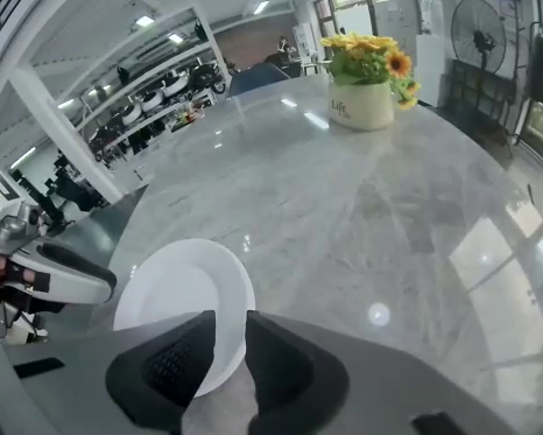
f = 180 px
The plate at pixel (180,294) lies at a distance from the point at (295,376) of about 0.14 meters.
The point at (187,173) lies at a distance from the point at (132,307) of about 0.27 meters.
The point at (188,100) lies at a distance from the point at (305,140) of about 1.79 meters.
